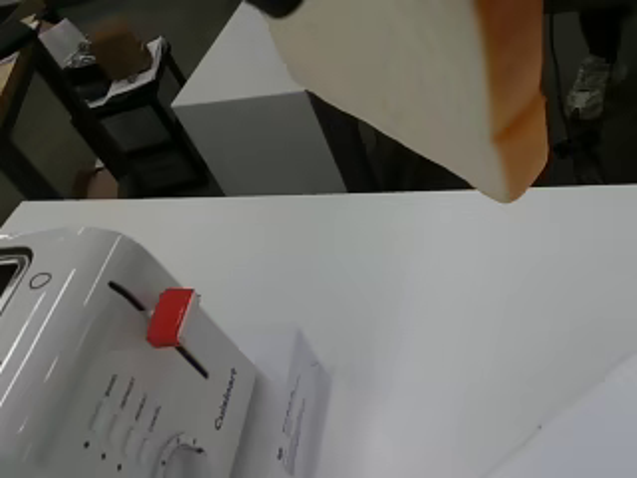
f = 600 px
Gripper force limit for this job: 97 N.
More than 37in between the camera and the spot at pixel x=417, y=389? Write 1 for yes and 0 for no.
Answer: 0
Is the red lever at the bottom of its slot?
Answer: No, it sits partway along the slot, with some of the slot showing below it.
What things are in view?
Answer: A white toaster with a red lever, a bread-like slice, a white table, and background clutter
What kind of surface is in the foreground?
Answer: A plain white tabletop
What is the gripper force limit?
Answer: 97 N
